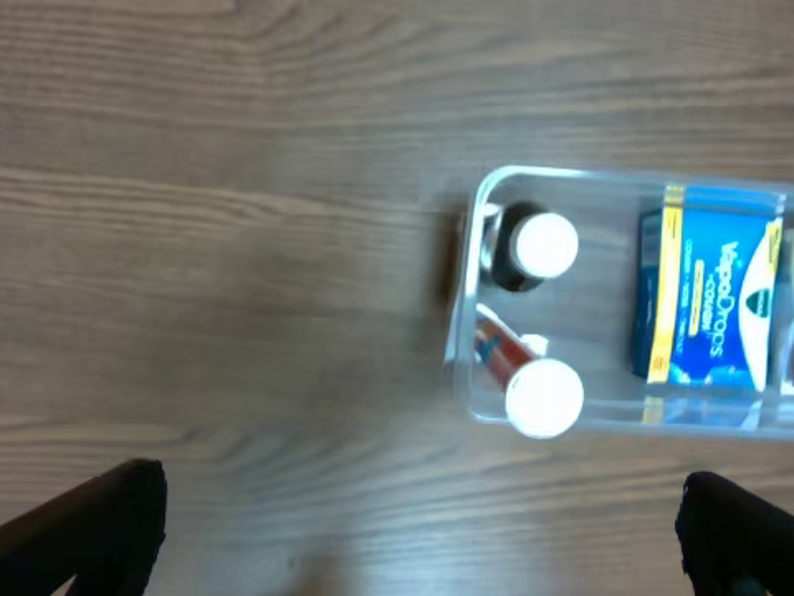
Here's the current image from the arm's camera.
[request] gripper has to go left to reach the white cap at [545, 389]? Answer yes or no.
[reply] no
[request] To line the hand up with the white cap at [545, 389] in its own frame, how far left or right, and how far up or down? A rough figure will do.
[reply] right: 5 cm, down: 6 cm
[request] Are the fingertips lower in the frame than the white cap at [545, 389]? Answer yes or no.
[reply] yes
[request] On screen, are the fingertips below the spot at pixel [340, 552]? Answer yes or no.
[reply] no
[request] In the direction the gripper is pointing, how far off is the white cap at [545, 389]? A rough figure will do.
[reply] 12 cm
